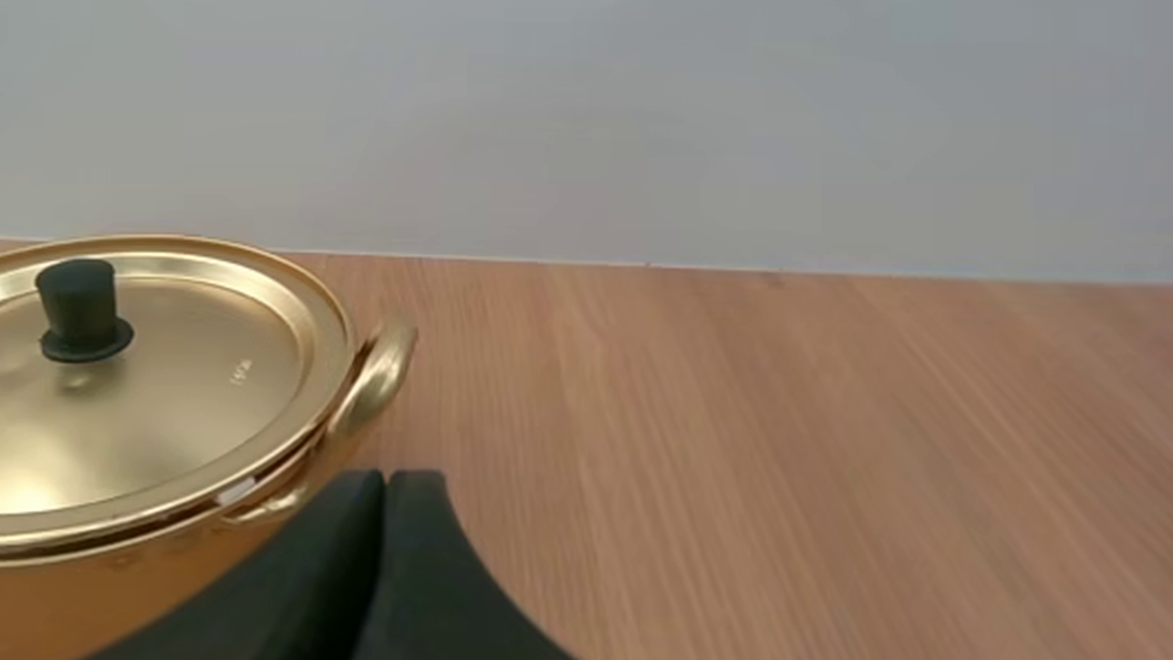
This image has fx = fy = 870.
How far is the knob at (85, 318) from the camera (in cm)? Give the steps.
Physical span ≈ 3.2 cm
Edges: (81, 259), (89, 362)
Span in pixels = sqrt((89 - 81)^2 + (362 - 259)^2) = 103 px
Depth = focal length * physical span / span in pixels = 870 * 3.2 / 103 = 27.0 cm
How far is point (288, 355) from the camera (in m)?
0.281
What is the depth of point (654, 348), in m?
0.434
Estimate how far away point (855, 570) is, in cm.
31.2
